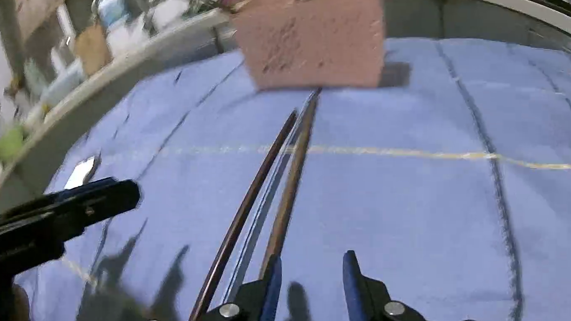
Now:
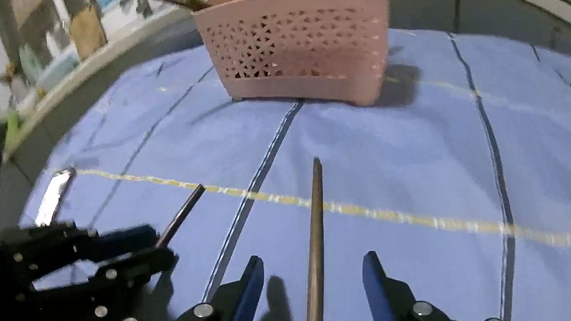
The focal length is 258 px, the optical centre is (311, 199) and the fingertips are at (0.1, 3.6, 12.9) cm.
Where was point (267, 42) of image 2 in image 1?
[291, 41]
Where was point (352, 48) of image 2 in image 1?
[357, 44]
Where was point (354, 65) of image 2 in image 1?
[360, 56]
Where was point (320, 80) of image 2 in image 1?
[331, 70]
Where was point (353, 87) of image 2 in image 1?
[359, 74]
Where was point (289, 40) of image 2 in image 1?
[307, 40]
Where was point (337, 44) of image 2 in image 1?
[346, 41]
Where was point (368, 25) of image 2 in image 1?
[370, 26]
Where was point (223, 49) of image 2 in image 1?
[255, 48]
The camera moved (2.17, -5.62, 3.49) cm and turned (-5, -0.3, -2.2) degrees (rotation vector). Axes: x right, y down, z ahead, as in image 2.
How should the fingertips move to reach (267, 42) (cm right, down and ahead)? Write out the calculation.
Same point in image 1: (291, 41)
Lens distortion: too large to triangulate
Depth by eye: about 17.8 cm
Right of the camera: about -3.6 cm
Down from the camera: about -12.8 cm
From the fingertips = (right, down, depth) - fingertips = (-3.6, -12.8, 17.8) - (0.1, 3.6, 12.9) = (-3.7, -16.4, 4.9) cm
Would closing now pinch that exact spot? no
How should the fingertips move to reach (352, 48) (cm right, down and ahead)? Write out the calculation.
Same point in image 1: (357, 44)
Lens distortion: too large to triangulate
Depth by eye: about 16.5 cm
Right of the camera: about 3.0 cm
Down from the camera: about -11.2 cm
From the fingertips = (right, down, depth) - fingertips = (3.0, -11.2, 16.5) - (0.1, 3.6, 12.9) = (2.9, -14.8, 3.6) cm
Would closing now pinch that exact spot? no
